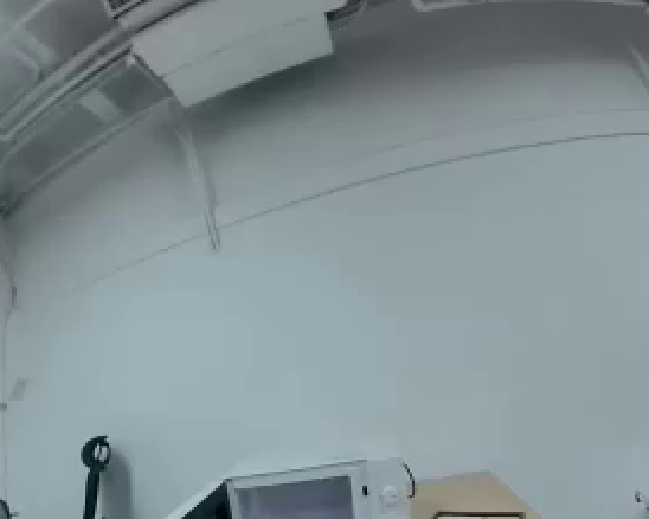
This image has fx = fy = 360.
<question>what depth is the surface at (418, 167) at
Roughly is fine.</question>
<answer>Around 2.0 m</answer>
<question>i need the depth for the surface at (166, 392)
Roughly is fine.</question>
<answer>Around 1.7 m</answer>
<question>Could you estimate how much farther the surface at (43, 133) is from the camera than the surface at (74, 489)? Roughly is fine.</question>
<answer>Around 0.6 m</answer>
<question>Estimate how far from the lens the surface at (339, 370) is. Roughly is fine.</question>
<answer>Around 1.7 m</answer>
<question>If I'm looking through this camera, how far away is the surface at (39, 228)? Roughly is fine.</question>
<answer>Around 2.4 m</answer>
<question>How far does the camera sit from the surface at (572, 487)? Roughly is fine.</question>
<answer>Around 1.3 m</answer>
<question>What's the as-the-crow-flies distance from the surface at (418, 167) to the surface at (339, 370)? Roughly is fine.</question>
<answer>Around 1.1 m</answer>
